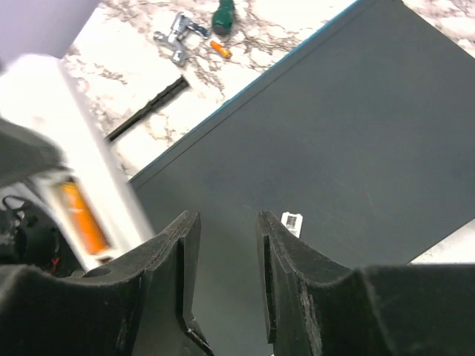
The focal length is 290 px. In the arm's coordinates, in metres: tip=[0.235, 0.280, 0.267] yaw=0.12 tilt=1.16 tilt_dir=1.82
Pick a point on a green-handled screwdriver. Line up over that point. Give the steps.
Green-handled screwdriver: pixel (223, 18)
Where the gripper would land: (284, 241)
Error right in the picture ≈ -0.077 m
Error up in the picture ≈ 0.347 m
Picture right, in the arm's axes = (cos(yaw), sin(yaw)) = (cos(0.12), sin(0.12)) = (0.993, 0.120)
Picture up, in the arm's axes = (-sin(yaw), cos(yaw)) = (-0.120, 0.993)
Move = error right × picture right + error up × picture up = -0.077 × (0.993, 0.120) + 0.347 × (-0.120, 0.993) = (-0.118, 0.335) m
Goal = tip + move = (0.235, 0.280) + (-0.118, 0.335) = (0.117, 0.615) m
Length of the move = √((-0.118)² + 0.335²) = 0.355 m
Lined up already (within 0.02 m)? 0.355 ≥ 0.02, so no
